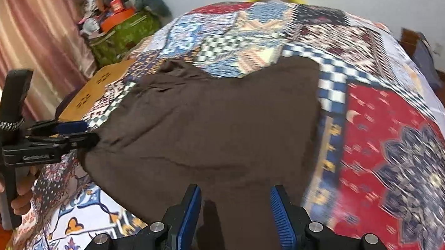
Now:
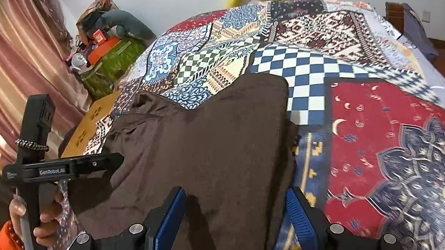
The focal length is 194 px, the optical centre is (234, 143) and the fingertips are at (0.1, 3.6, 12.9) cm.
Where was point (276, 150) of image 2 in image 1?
[312, 121]
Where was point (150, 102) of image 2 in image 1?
[181, 69]
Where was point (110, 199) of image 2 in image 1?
[128, 152]
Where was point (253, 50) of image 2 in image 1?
[282, 43]
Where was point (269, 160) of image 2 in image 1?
[307, 128]
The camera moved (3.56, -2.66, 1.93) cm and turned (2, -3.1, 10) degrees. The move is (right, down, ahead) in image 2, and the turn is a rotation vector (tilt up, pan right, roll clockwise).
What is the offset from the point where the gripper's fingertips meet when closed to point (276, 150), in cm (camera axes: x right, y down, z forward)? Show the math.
Match in image 1: (312, 121)
Lens distortion: too large to triangulate
Depth: about 12.0 cm
Right of the camera = (x - centre x) * depth / focal length = (276 - 234) * 12.0 / 194 = 2.6 cm
Down from the camera = (y - centre y) * depth / focal length = (150 - 143) * 12.0 / 194 = 0.4 cm
Offset = (right, down, depth) - fingertips = (2.6, 0.4, 12.0) - (0.1, 3.6, 12.9) = (2.5, -3.2, -0.9) cm
Would closing now pinch that exact spot? no
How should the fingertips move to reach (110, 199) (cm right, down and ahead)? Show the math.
Match in image 1: (128, 152)
Lens distortion: too large to triangulate
Depth: about 17.3 cm
Right of the camera: about -13.5 cm
Down from the camera: about 6.1 cm
Offset = (right, down, depth) - fingertips = (-13.5, 6.1, 17.3) - (0.1, 3.6, 12.9) = (-13.6, 2.5, 4.4) cm
Would closing now pinch that exact spot? no
